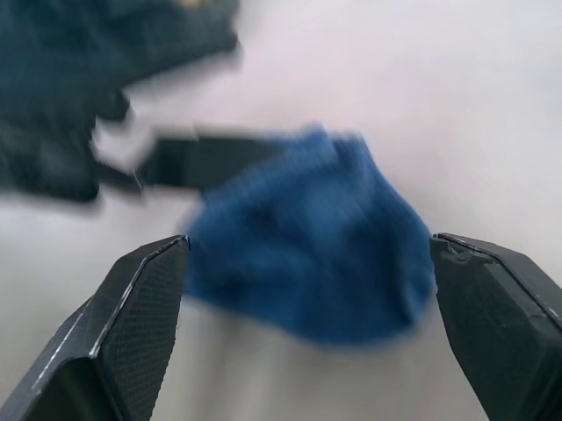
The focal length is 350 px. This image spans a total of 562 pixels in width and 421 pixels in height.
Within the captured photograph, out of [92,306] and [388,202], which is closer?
[92,306]

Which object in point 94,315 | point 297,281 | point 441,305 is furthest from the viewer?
point 297,281

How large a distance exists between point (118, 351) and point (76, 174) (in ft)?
0.264

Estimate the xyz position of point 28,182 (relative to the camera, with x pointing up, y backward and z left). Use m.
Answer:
(0.009, -0.114, 0.082)

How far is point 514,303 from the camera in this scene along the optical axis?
63mm

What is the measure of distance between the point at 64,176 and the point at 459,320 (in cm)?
12.6

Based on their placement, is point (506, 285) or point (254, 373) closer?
point (506, 285)

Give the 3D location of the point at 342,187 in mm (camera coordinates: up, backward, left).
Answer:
(8, -111, -21)

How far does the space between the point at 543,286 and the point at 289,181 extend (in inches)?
2.74

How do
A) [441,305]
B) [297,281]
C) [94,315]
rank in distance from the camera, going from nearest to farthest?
[94,315] → [441,305] → [297,281]

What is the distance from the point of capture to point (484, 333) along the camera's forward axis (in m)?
0.071

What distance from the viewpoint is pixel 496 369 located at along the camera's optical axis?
0.219 ft

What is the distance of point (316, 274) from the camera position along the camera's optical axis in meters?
0.115

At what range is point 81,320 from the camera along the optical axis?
61 millimetres

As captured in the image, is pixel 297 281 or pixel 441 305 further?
pixel 297 281

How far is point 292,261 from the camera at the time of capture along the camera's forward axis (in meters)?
0.114

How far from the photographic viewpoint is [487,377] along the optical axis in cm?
6.9

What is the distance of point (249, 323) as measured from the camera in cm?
13.2

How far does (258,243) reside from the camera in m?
0.115

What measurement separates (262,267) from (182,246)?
0.030 m

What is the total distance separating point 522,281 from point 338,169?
60mm

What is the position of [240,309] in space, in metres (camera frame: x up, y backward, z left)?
(-0.034, -0.119, 0.013)
